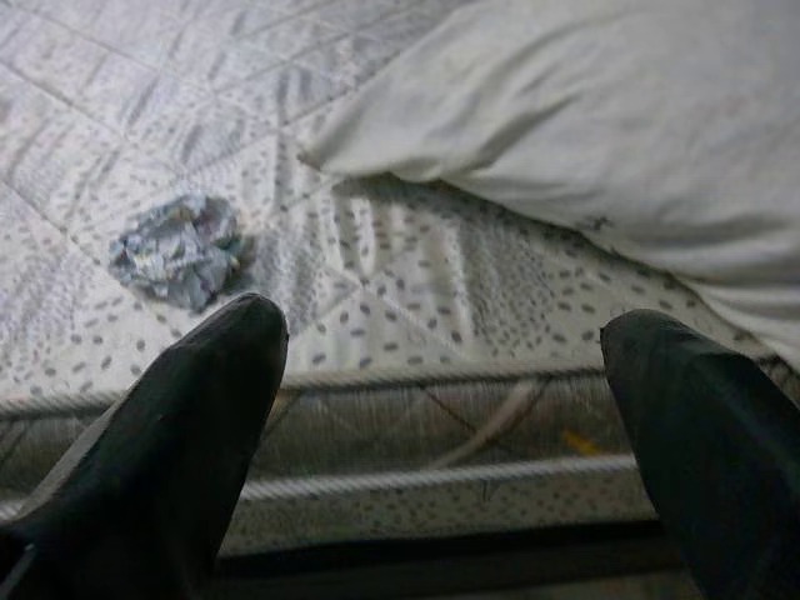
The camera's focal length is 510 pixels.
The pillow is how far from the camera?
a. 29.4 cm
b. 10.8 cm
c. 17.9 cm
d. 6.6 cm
a. 29.4 cm
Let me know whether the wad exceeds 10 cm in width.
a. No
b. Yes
a. No
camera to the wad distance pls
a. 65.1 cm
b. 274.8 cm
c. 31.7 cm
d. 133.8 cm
c. 31.7 cm
